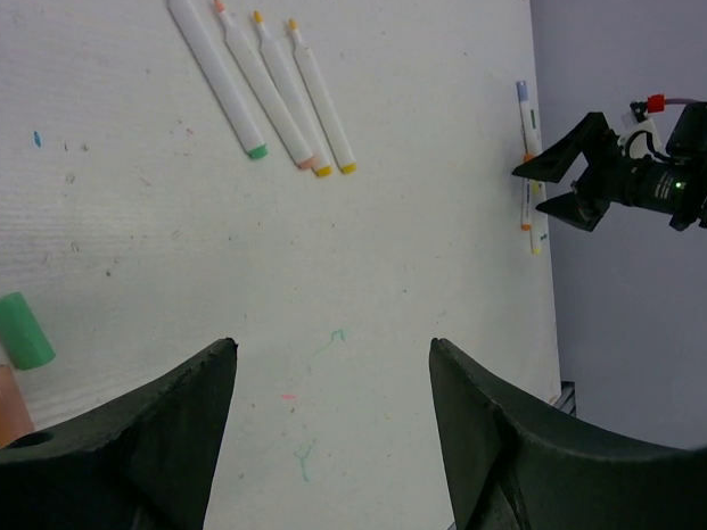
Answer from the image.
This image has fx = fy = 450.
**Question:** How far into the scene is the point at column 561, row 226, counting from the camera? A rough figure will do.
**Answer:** 78 cm.

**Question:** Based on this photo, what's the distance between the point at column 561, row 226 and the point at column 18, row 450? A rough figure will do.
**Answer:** 83 cm.

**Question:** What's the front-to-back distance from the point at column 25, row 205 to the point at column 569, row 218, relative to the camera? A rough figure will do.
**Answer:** 44 cm.

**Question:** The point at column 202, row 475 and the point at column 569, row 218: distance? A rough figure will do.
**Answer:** 63 cm.

